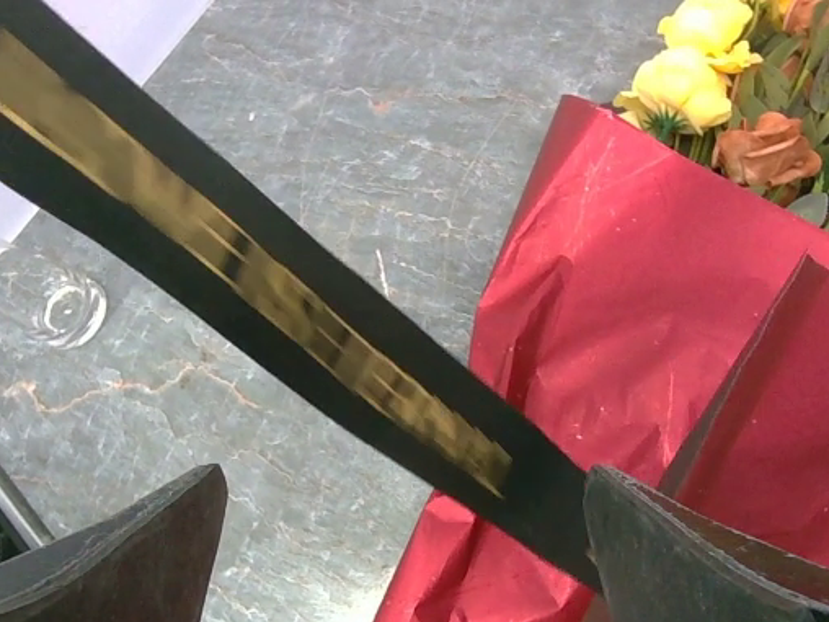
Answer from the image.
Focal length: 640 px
Q: Stitching this image onto the right end of a panorama, would the wrapping at (640, 268) sit nearer the stitch line than the far edge?
Options: yes | no
A: no
Q: Which way would a fan aimed from the bouquet at (803, 98) at the wrapping at (640, 268) push the air, left or right as seen by the camera?
Options: left | right
A: left
Q: A scan reads the image's pixels row by row starting from the top. Which does it reach first, the wrapping at (640, 268) or the bouquet at (803, 98)?
Options: the bouquet | the wrapping
A: the bouquet
Q: If you crop this photo from the top edge downward, is the bouquet at (803, 98) the last of the two to be cut away, compared with the wrapping at (640, 268)?
Options: yes | no
A: no
